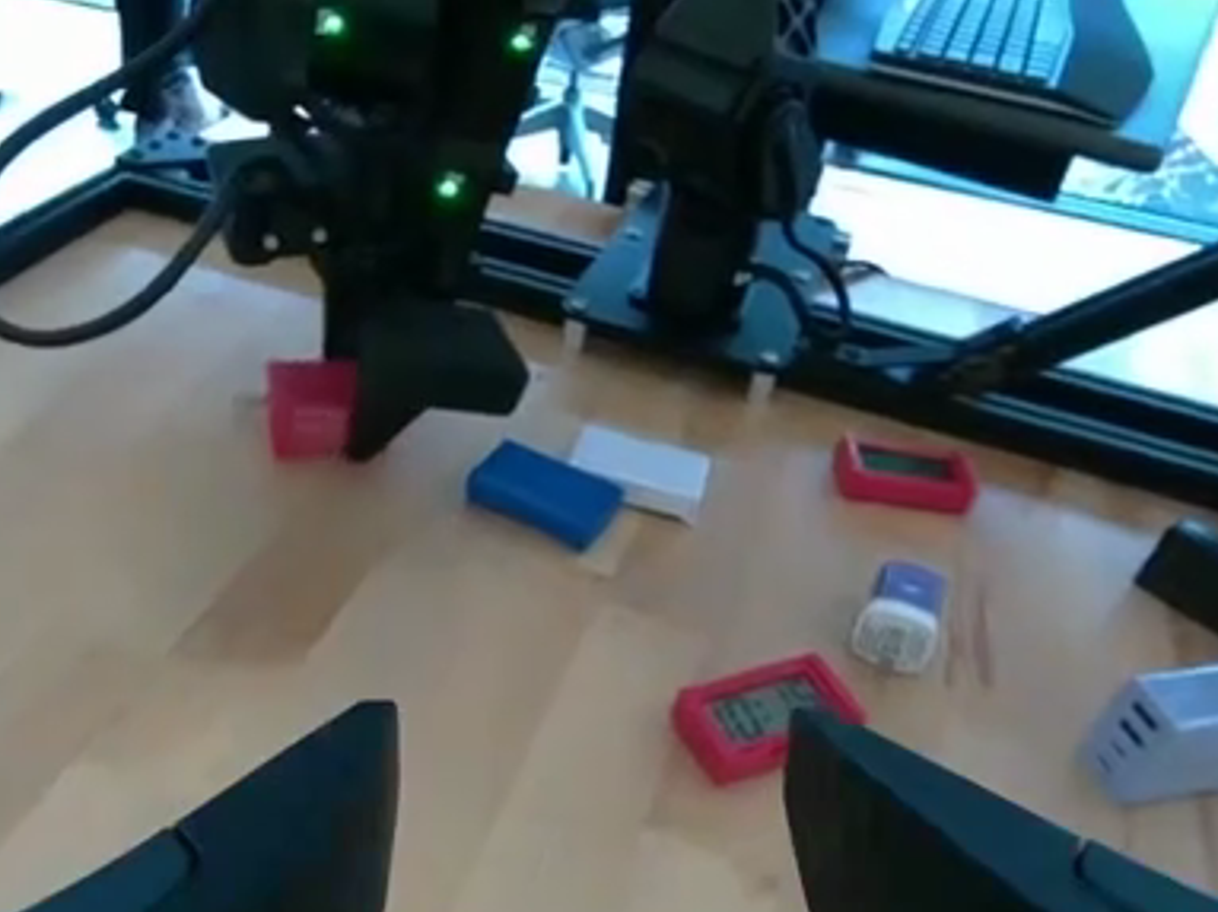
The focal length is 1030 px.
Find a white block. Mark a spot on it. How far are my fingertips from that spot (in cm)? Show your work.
Where the fingertips would meet: pixel (587, 750), depth: about 11.0 cm
White block: pixel (650, 468), depth: about 48.2 cm
Ahead = object depth - fingertip depth = 48.2 - 11.0 = 37.2 cm
Right of the fingertips: about 6.4 cm
Down from the fingertips: about -6.7 cm
Distance = sqrt(ahead^2 + right^2 + down^2) = sqrt(37.2^2 + 6.4^2 + (-6.7)^2) = 38.3 cm
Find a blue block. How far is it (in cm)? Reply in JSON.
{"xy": [542, 490], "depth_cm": 46.0}
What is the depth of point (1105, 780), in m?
0.380
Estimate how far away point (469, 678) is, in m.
0.393
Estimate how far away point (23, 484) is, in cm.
45.3
